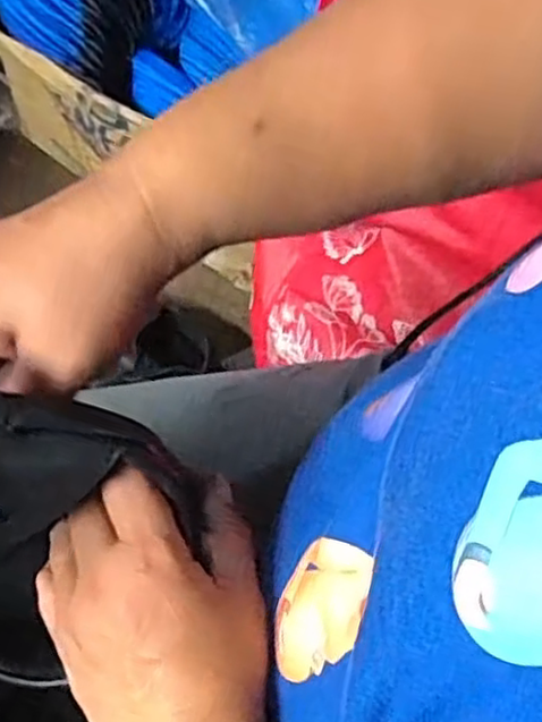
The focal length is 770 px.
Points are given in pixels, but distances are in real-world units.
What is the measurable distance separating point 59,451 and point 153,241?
0.080 metres

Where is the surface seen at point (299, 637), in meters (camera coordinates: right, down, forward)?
(0.011, 0.102, 0.270)

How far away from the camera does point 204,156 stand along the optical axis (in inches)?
11.22

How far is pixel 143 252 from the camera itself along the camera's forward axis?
0.281 metres

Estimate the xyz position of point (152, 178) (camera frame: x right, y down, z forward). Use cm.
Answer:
(-4.2, -5.9, 28.4)

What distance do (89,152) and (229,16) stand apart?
8.64 inches

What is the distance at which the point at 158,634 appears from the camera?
0.256 metres

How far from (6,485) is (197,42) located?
60.5 cm

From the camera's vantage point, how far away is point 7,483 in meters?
0.259

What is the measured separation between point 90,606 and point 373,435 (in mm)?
126

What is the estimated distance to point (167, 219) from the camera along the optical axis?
0.283 meters

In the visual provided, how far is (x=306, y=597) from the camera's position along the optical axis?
27.3 cm

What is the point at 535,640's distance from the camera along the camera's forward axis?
6.94 inches

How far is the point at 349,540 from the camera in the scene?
0.267m

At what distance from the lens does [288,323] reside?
0.697m

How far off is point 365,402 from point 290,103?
0.113 metres

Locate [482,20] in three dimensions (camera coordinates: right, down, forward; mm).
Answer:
(63, -99, 275)
